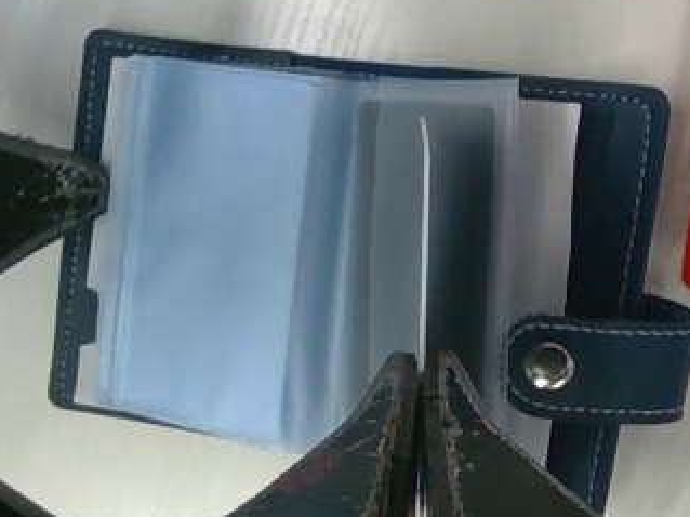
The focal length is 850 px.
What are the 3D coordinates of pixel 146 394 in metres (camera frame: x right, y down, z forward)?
(-0.053, 0.037, 0.236)

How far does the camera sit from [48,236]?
0.225m

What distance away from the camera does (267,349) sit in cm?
22.0

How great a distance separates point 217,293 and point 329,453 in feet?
0.429

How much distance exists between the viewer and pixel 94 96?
0.235 metres

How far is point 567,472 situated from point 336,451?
0.111m

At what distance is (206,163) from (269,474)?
87 millimetres

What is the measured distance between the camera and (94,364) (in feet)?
0.794

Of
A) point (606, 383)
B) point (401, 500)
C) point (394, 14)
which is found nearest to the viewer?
point (401, 500)

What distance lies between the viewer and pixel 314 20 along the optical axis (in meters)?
0.219

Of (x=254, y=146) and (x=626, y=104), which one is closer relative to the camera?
(x=626, y=104)

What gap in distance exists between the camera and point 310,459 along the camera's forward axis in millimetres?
97

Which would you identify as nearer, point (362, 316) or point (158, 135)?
point (362, 316)

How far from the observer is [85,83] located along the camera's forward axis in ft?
0.773

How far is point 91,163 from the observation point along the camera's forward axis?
9.11 inches

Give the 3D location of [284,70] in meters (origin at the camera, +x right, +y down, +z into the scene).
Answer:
(-0.014, -0.047, 0.213)

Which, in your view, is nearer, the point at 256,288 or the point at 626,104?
the point at 626,104

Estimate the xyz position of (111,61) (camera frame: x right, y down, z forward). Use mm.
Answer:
(-62, -53, 234)

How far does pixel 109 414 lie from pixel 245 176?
8.1cm

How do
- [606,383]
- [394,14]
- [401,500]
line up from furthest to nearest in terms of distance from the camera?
1. [394,14]
2. [606,383]
3. [401,500]

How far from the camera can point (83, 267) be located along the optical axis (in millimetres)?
242

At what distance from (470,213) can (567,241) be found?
0.023 meters

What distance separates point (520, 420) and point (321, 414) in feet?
0.192
